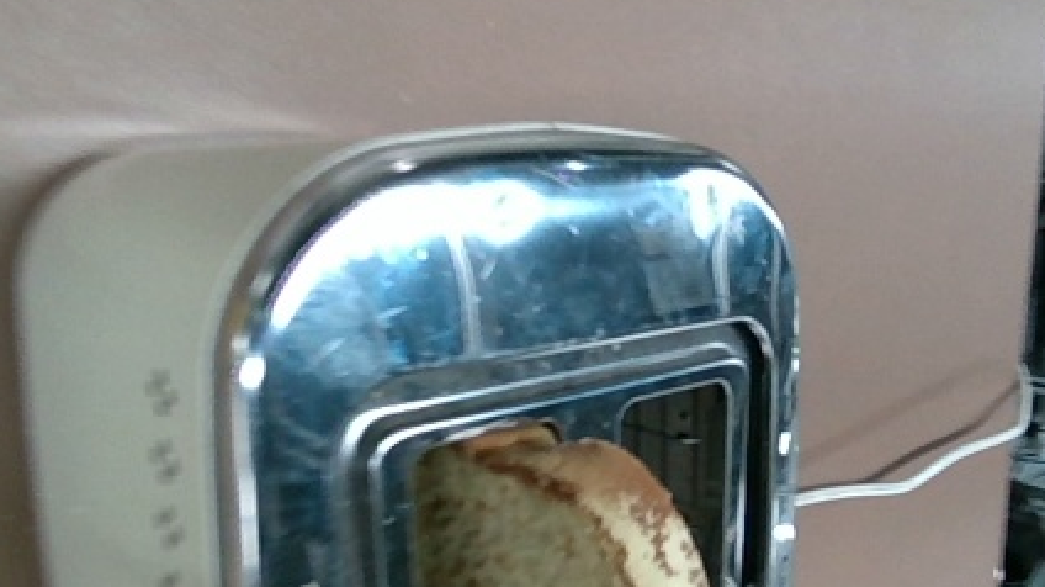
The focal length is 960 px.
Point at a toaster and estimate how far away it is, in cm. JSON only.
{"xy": [149, 472], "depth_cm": 18.6}
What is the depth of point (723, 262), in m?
0.218
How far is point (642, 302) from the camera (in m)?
0.202
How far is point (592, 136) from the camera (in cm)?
19.6
